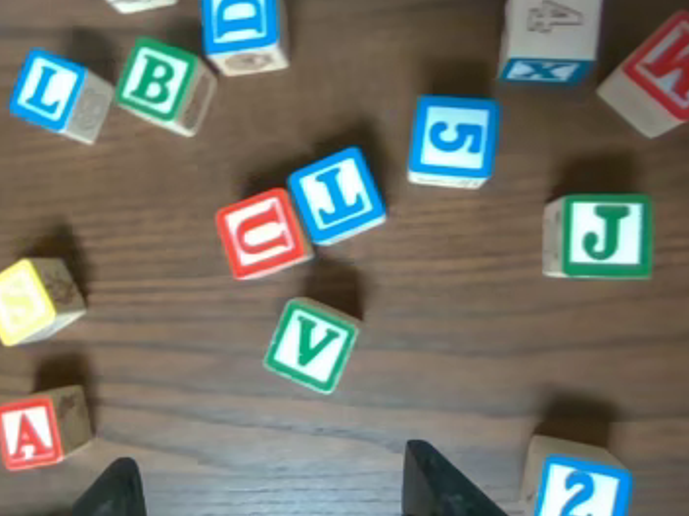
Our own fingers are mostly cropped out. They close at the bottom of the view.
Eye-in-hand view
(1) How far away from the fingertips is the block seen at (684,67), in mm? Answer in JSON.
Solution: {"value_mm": 224}
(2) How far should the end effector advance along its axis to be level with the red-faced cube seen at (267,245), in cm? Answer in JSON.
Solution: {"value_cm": 16.6}
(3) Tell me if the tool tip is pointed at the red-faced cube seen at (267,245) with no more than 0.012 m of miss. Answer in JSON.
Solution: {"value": false}
